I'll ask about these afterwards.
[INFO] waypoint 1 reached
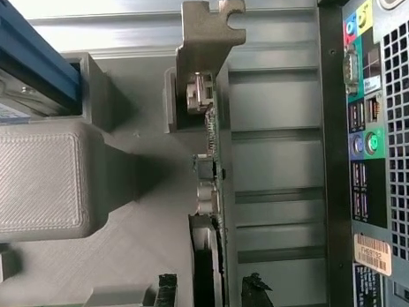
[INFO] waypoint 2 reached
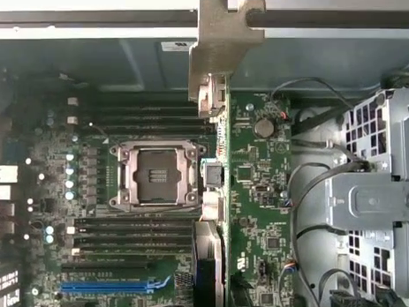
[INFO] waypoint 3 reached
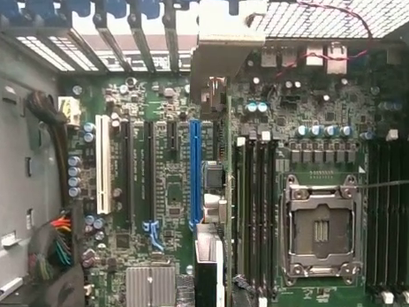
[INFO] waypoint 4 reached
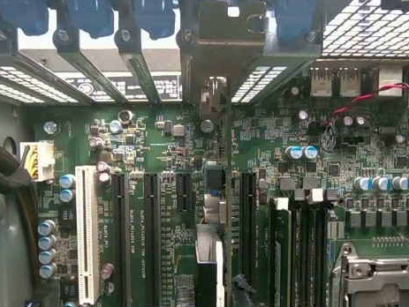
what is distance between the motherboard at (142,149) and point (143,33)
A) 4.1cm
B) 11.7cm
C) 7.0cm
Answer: B) 11.7cm
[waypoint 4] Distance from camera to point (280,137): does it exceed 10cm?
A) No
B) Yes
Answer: B) Yes
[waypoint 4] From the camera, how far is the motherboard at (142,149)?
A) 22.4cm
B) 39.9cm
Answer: A) 22.4cm
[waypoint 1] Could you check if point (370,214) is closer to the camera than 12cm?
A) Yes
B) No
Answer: B) No
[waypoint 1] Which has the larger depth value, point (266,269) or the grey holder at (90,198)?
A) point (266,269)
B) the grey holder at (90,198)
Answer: A) point (266,269)
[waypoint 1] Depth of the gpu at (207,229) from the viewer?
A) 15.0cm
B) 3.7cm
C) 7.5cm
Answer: A) 15.0cm
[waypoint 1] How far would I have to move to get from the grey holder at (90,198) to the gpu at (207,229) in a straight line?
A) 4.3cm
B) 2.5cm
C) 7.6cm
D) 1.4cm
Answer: C) 7.6cm
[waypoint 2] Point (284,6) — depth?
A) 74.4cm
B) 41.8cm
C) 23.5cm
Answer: B) 41.8cm
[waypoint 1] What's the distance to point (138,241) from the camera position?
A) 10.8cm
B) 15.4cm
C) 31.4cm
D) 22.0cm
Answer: D) 22.0cm
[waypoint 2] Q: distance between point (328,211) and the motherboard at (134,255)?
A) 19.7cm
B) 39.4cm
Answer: A) 19.7cm
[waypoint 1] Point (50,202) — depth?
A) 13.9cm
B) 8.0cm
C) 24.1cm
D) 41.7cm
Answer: B) 8.0cm
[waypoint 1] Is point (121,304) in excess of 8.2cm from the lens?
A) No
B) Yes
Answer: B) Yes
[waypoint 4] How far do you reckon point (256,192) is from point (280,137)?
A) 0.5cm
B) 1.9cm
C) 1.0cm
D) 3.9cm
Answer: D) 3.9cm
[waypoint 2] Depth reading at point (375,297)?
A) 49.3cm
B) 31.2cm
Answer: B) 31.2cm
